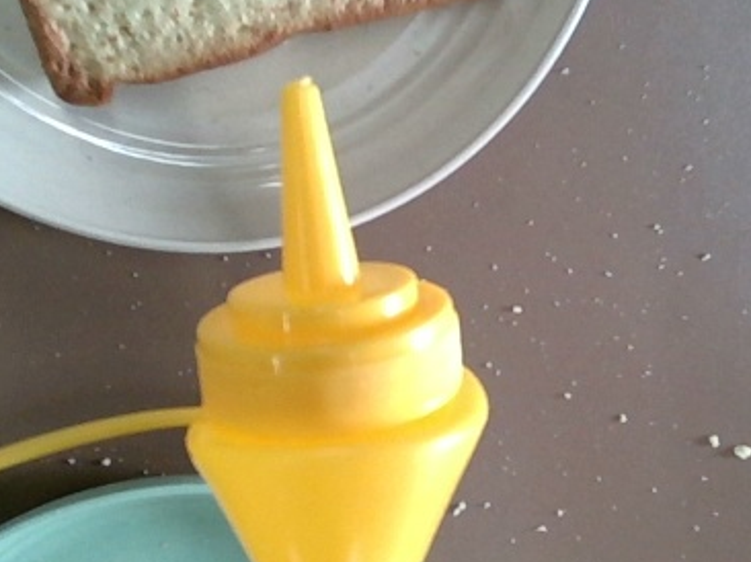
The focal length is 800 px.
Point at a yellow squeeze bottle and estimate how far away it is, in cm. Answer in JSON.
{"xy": [333, 435], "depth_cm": 11.3}
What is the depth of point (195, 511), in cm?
25.6
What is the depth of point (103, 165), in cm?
19.8
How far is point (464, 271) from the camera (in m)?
0.26
